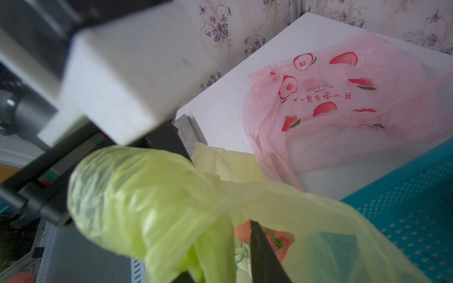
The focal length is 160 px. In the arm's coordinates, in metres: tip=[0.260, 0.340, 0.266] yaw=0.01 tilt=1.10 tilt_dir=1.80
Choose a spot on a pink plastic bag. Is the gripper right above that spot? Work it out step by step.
Pink plastic bag: at (343, 98)
Spot straight below the gripper: (281, 247)
Gap right in the picture ≈ 0.192 m
Gap up in the picture ≈ 0.283 m
Picture right, in the arm's axes = (cos(yaw), sin(yaw)) = (cos(0.01), sin(0.01)) = (1.000, 0.010)
Picture up, in the arm's axes = (-sin(yaw), cos(yaw)) = (-0.010, 1.000)
Move = gap right × picture right + gap up × picture up = 0.192 × (1.000, 0.010) + 0.283 × (-0.010, 1.000) = (0.189, 0.285) m
Goal = tip + move = (0.260, 0.340) + (0.189, 0.285) = (0.449, 0.625) m
Distance to move = √(0.189² + 0.285²) = 0.342 m
Lined up (within 0.02 m)? 0.342 ≥ 0.02, so no
